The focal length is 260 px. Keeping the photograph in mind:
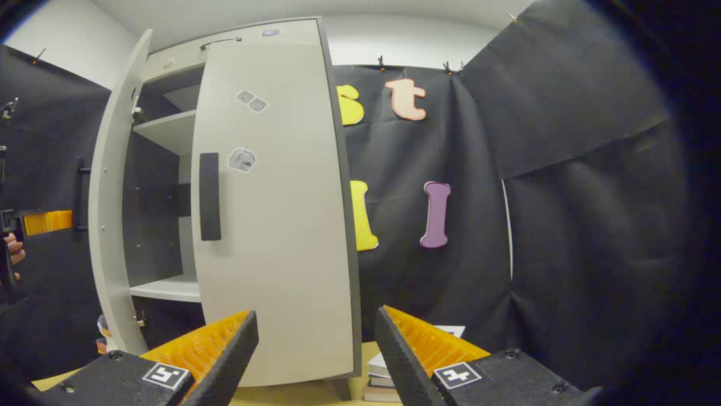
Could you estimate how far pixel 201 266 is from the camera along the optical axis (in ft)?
1.088

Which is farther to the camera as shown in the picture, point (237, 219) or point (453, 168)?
point (453, 168)

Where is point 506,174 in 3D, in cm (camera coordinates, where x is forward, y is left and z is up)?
(90.9, -60.8, 13.7)

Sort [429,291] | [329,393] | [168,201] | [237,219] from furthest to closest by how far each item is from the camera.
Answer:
[429,291], [168,201], [329,393], [237,219]

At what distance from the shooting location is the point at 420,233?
0.936m

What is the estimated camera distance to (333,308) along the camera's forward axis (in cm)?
39.2

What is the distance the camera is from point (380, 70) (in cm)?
106.7

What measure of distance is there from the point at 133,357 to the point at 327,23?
176.5 centimetres

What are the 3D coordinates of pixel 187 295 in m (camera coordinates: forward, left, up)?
(0.396, 0.351, -0.218)

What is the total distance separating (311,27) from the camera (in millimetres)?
477

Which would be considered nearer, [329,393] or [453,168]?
[329,393]

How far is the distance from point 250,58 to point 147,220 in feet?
1.718

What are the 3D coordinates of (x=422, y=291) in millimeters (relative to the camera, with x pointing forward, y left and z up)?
(932, -261, -395)

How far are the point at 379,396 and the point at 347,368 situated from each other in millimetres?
176

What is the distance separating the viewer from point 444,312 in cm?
92.9

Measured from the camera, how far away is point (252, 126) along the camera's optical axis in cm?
39.2

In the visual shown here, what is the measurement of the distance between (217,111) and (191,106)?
39.6 centimetres

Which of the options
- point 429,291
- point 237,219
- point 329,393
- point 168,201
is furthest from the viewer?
point 429,291

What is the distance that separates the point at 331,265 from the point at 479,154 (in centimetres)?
86.2

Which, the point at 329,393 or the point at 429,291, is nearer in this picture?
the point at 329,393

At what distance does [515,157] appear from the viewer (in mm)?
848

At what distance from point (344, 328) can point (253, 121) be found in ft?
1.473

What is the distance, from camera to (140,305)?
381mm
